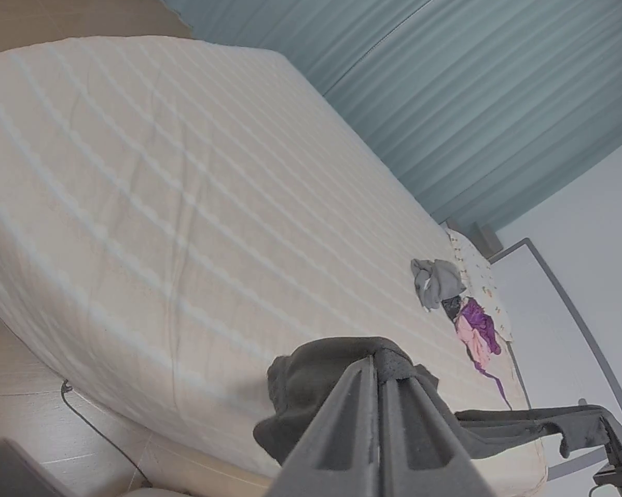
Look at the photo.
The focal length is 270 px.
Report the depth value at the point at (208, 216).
453 millimeters
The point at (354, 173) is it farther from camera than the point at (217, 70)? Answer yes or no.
yes
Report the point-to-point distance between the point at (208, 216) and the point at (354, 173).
709 millimeters
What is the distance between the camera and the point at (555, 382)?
863 millimeters
